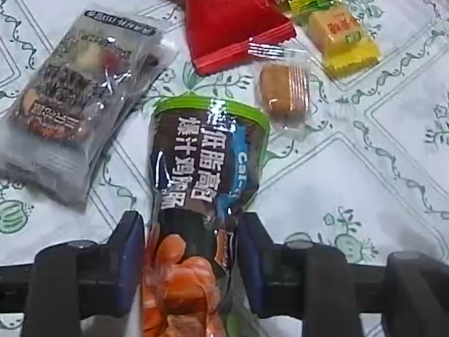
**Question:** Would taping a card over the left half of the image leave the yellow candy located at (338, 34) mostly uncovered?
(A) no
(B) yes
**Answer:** B

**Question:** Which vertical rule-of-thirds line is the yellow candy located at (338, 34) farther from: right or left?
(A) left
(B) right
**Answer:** A

